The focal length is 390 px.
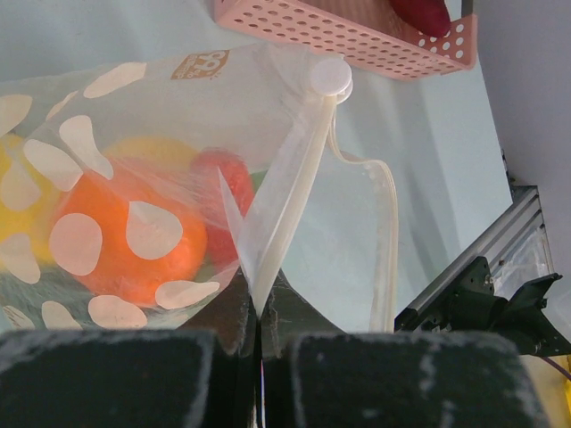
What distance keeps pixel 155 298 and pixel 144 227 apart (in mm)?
34

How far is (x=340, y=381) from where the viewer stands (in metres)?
0.03

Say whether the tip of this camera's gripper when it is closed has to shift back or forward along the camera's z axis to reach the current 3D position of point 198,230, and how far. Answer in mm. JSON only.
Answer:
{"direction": "forward", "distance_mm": 30}

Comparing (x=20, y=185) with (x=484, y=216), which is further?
(x=484, y=216)

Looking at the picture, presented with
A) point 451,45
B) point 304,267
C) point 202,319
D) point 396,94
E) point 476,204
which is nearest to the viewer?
point 202,319

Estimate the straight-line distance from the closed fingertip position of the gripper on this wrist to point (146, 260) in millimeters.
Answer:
62

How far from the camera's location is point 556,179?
2.184ft

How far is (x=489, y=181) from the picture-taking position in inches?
24.04

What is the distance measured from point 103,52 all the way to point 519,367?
12.88 inches

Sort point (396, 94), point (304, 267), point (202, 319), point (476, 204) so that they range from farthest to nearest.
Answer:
point (476, 204), point (396, 94), point (304, 267), point (202, 319)

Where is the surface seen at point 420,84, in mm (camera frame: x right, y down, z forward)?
(176, -170, 510)

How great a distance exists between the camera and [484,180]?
0.60m

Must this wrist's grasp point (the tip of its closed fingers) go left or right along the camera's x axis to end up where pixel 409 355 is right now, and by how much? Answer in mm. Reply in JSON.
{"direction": "right", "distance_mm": 21}

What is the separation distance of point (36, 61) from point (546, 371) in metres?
0.92

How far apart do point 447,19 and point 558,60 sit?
0.27 m

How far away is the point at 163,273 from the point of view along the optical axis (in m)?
0.18

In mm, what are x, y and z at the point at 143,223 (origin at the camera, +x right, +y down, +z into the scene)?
(-68, 4, 179)

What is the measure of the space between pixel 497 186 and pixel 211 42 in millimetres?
506

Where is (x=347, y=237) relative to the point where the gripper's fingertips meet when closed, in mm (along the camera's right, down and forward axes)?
(79, 7, 288)

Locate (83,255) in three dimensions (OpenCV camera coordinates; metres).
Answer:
(-0.100, 0.020, 0.184)

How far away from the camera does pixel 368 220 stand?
0.46 m

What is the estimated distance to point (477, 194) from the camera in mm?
591

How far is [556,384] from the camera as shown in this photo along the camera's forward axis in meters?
0.77

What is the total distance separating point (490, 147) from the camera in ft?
2.01

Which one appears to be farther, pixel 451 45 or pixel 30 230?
pixel 451 45

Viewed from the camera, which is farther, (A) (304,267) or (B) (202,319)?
(A) (304,267)

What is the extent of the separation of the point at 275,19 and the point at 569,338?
42.9cm
